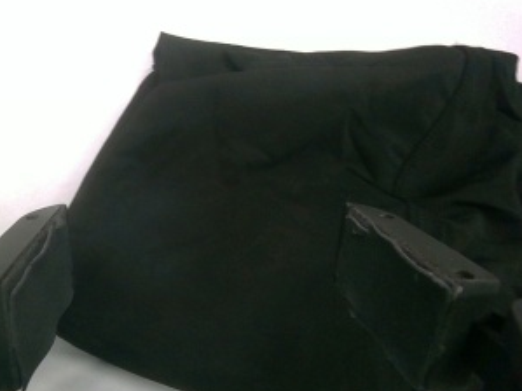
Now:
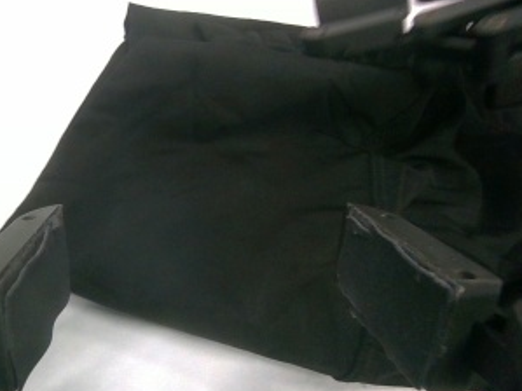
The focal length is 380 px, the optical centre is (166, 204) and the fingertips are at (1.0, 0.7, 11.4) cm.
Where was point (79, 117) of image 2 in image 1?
[99, 162]
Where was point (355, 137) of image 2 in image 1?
[386, 178]
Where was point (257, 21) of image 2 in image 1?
[289, 52]
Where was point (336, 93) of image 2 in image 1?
[358, 126]
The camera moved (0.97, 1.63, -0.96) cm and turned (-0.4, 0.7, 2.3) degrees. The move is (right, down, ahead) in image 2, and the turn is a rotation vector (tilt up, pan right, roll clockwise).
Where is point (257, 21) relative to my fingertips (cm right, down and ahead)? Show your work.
Same point in image 1: (289, 52)
Lens distortion: small
Without the rotation = (289, 52) rotated by (0.4, -0.7, -2.3) degrees = (278, 45)
Disparity in y = 45 - 21 = 24 px
Pixels from centre = 45 - 204 = -159 px
Depth = (focal length · move down - pixels from centre · move ahead) / disparity = (380 · 1.63 - (-159) · (-0.96)) / 24 = (619.4 - 152.64) / 24 = 466.76 / 24 = 19.4 cm
Right of the camera = (x - centre x) · depth / focal length = (257 - 166) · 19.4 / 380 = 4.6 cm
Down from the camera = (y - centre y) · depth / focal length = (21 - 204) · 19.4 / 380 = -9.3 cm
Offset = (right, down, depth) - fingertips = (4.6, -9.3, 19.4) - (1.0, 0.7, 11.4) = (3.6, -10.0, 8.0) cm
If I closed now, would that point be between the fingertips? no
